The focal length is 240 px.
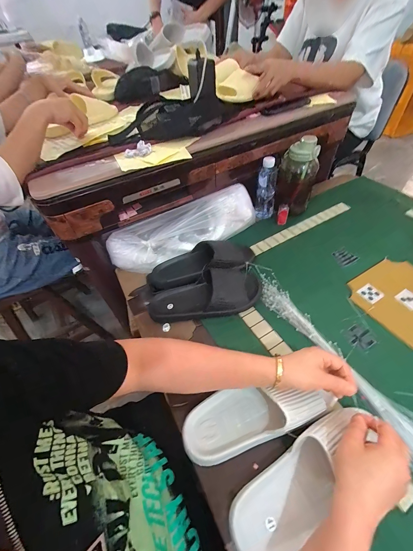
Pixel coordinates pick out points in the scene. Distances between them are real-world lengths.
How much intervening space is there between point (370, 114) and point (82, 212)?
4.230ft

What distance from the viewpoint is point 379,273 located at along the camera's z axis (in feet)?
2.023

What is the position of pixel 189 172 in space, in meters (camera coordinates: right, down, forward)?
(-0.042, -0.260, 0.607)

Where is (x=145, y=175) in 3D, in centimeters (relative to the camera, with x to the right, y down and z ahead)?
(-13.8, -22.6, 54.3)

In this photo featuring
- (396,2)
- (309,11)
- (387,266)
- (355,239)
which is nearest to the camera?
(387,266)

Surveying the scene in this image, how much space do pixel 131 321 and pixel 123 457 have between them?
0.955ft

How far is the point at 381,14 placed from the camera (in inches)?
32.52

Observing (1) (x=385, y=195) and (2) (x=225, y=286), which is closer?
(2) (x=225, y=286)

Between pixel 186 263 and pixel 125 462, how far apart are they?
0.410 metres

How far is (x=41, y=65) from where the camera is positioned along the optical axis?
1242 mm

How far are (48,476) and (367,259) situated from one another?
75.7 centimetres

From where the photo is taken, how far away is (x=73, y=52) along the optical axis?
134.0 centimetres

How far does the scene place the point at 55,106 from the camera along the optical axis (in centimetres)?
52.3

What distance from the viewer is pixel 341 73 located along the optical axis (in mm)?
825

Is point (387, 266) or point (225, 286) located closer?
point (225, 286)

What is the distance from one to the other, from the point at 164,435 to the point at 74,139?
75.2 cm

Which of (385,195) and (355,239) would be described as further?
(385,195)

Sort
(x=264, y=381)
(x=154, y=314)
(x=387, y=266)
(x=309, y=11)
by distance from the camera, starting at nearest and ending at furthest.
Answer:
(x=264, y=381) → (x=154, y=314) → (x=387, y=266) → (x=309, y=11)

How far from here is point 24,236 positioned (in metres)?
0.760

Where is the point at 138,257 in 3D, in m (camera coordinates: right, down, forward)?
(-0.184, -0.048, 0.650)

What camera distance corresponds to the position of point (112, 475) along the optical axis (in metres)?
0.278

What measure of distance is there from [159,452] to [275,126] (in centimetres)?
82.3

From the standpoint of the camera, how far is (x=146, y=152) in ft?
1.838
